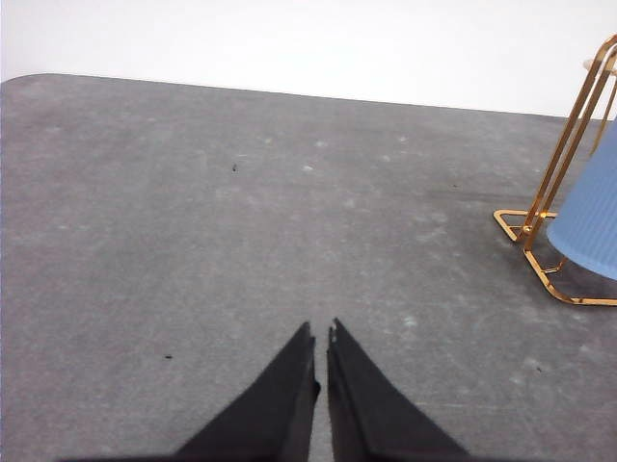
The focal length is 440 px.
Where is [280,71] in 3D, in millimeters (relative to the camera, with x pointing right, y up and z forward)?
(-64, 247, 681)

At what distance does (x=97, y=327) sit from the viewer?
263mm

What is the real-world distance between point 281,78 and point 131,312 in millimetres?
505

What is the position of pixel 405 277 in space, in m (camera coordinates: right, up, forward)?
(0.064, -0.036, 0.331)

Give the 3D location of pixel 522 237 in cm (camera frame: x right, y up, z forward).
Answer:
(17.4, -0.6, 38.1)

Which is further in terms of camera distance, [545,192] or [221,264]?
[545,192]

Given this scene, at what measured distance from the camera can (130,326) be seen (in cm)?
26.6

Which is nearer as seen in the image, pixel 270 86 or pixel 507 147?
pixel 507 147

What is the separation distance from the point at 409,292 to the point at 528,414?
0.107 meters

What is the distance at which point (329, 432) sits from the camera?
0.726 ft

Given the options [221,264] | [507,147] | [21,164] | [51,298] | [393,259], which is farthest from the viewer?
[507,147]

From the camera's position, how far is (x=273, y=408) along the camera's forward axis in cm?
8.1

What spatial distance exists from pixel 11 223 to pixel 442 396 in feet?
1.108

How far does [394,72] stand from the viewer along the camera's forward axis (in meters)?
0.682

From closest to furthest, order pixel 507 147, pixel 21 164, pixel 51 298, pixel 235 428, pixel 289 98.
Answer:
pixel 235 428 → pixel 51 298 → pixel 21 164 → pixel 507 147 → pixel 289 98

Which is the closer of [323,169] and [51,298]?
[51,298]

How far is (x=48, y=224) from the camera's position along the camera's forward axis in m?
0.345

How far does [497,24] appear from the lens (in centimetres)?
64.6

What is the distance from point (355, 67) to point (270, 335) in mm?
523

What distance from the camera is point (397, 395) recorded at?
3.36 inches

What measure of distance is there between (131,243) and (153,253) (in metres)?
0.022

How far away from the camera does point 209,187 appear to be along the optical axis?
419 millimetres

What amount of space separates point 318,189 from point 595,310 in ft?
0.833
